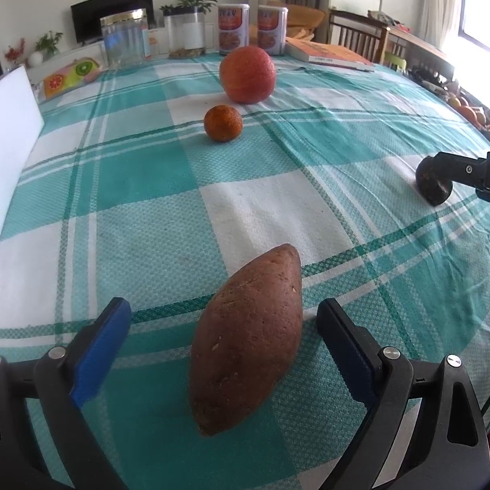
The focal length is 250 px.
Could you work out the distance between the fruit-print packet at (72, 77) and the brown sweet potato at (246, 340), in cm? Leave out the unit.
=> 50.4
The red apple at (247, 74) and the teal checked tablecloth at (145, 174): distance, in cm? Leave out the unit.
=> 14.8
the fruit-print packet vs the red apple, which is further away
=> fruit-print packet
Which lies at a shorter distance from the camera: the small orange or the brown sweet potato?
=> brown sweet potato
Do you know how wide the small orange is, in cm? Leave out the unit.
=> 3.2
